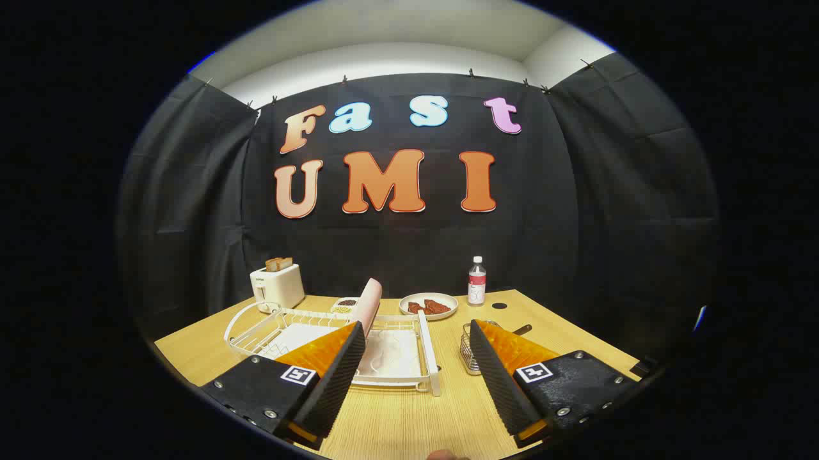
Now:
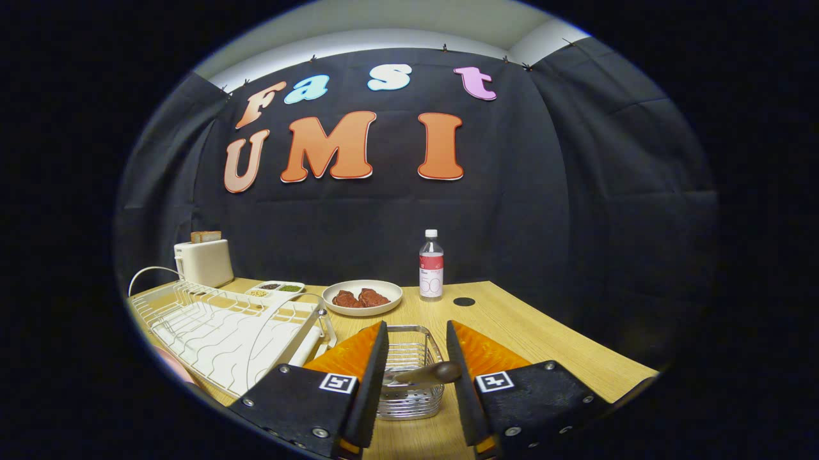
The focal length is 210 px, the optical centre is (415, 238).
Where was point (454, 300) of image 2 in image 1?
[492, 305]
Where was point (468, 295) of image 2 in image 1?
[501, 301]
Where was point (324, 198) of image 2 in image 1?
[383, 227]
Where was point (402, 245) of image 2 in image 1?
[448, 264]
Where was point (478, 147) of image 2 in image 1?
[507, 182]
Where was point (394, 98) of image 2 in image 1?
[436, 134]
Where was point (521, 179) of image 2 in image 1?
[541, 207]
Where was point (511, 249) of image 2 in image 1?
[532, 264]
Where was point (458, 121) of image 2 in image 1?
[491, 159]
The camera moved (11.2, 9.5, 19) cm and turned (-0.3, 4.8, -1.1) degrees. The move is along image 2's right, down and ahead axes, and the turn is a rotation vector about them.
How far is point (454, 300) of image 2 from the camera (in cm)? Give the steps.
In image 1: (492, 305)
Lens distortion: too large to triangulate
Estimated depth ≈ 49.5 cm
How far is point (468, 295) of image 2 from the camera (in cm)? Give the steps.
In image 1: (501, 301)
Lens distortion: too large to triangulate
Estimated depth ≈ 53.5 cm
